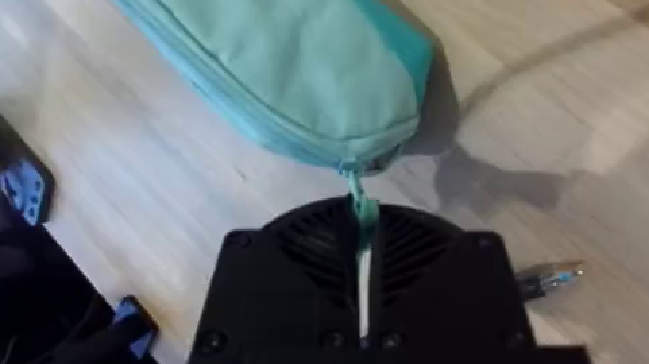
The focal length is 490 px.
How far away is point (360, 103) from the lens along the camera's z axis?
0.675ft

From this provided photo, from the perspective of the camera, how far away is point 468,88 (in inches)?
9.54

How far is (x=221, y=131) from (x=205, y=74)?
0.468ft

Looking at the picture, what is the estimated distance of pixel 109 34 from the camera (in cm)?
38.8

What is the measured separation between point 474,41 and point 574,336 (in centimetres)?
15.8

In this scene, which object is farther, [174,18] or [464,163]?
[464,163]

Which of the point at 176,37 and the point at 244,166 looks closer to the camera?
the point at 176,37

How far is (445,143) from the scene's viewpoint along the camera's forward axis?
0.257 metres

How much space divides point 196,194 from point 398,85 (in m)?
0.220

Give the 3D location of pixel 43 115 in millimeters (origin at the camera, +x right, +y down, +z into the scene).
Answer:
(-259, -62, 474)

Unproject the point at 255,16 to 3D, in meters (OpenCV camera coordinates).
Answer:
(-0.030, -0.071, 0.213)

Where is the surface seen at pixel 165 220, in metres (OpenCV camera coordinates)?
(-0.129, 0.031, 0.414)

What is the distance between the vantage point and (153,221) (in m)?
0.423

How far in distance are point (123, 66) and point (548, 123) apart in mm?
313

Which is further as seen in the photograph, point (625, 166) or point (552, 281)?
point (552, 281)

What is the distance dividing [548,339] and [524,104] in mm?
125

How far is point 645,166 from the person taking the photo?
0.680 ft

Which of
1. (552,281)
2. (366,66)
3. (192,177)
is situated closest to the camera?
(366,66)

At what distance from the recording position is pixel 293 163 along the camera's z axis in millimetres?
321

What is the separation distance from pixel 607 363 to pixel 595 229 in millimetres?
71

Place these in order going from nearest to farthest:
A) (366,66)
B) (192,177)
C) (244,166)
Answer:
(366,66) < (244,166) < (192,177)

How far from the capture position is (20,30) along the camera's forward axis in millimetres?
457

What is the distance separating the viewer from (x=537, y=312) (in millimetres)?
254
